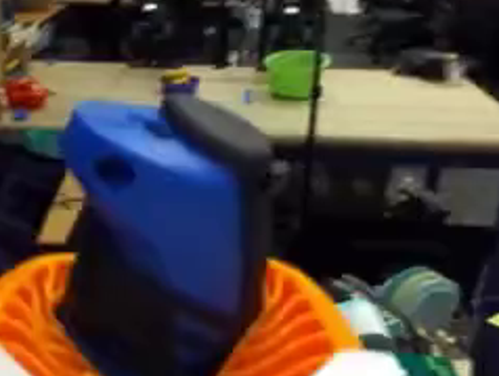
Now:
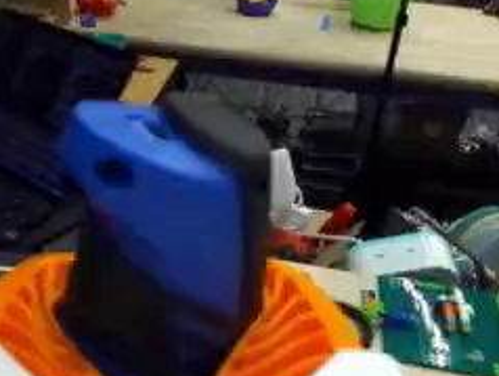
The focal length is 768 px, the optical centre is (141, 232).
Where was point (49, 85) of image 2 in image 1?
out of view
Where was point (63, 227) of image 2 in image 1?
hidden
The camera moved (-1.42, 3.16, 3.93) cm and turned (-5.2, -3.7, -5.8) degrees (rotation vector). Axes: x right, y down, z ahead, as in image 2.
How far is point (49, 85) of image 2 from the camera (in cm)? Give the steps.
Same point in image 1: out of view, so can't triangulate
Depth ≈ 106.0 cm
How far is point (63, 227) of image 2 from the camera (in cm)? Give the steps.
Same point in image 1: hidden, so can't triangulate
Depth ≈ 96.3 cm
